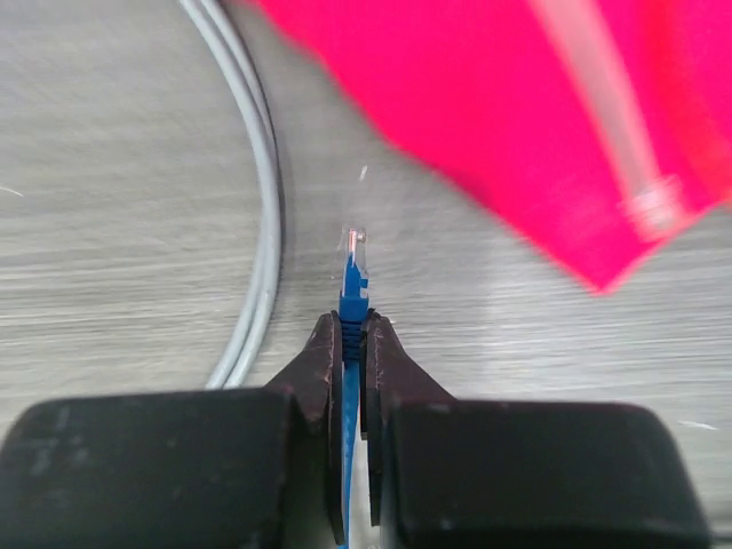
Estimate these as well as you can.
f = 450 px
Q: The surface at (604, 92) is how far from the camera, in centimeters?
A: 16.1 cm
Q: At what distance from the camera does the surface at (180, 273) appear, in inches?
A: 7.5 in
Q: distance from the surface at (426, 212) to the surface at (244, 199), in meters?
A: 0.076 m
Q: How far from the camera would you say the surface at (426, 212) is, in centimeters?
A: 18.6 cm
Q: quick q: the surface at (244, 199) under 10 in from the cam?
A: Yes
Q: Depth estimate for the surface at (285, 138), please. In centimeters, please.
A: 18.3 cm
